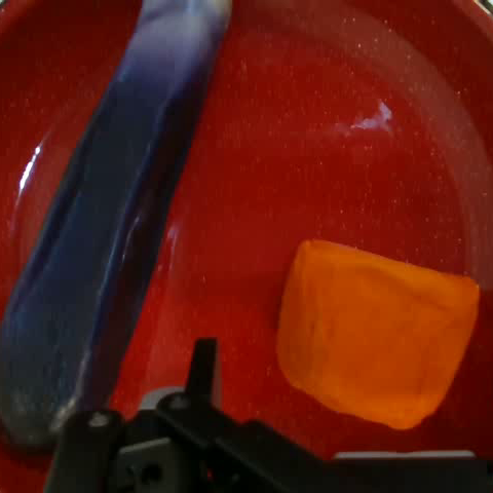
How broad is the orange block?
60 millimeters
What's the z-distance of the red plate from the camera?
249 millimeters
closer one? the long purple eggplant / the orange block
The orange block
